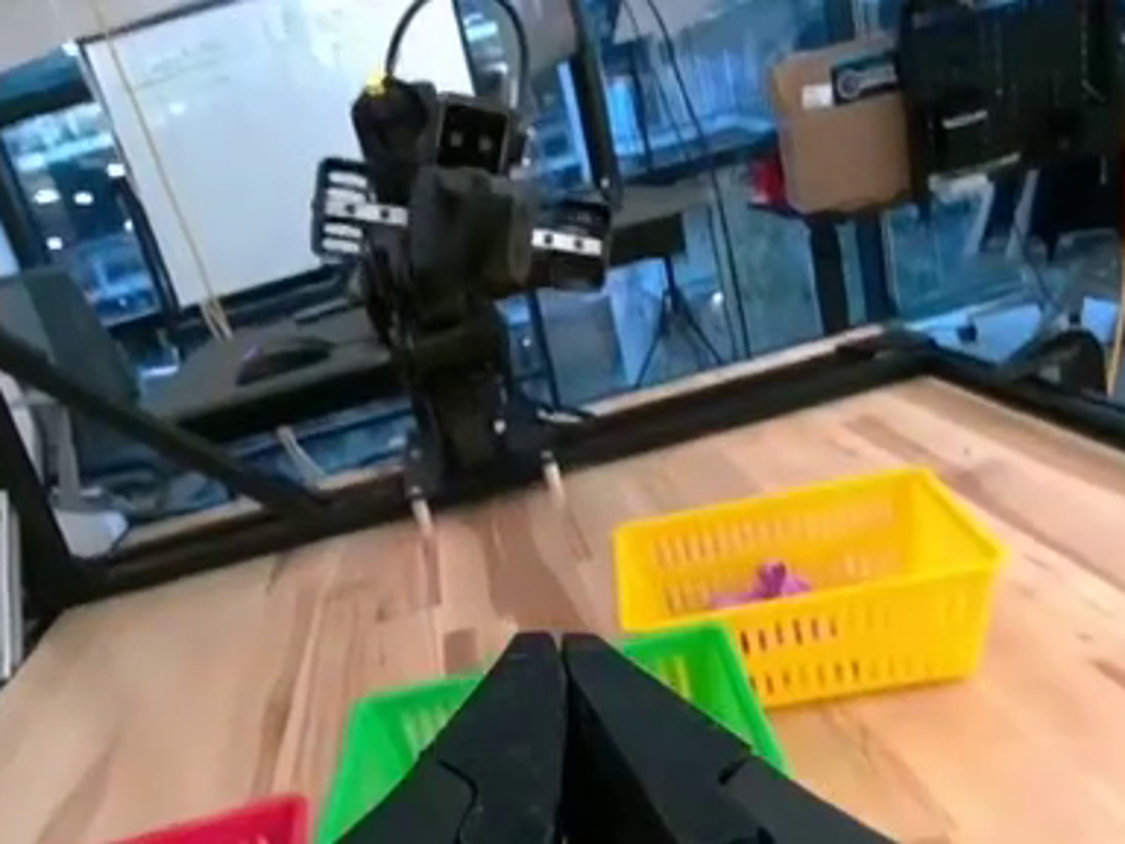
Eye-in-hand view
width check, the yellow basket located at 880,540 vs 320 millimeters: is it wider
1) No
2) Yes
1
Which is more close to camera, the yellow basket located at 880,540 or the red basket located at 241,842?
1) the yellow basket
2) the red basket
2
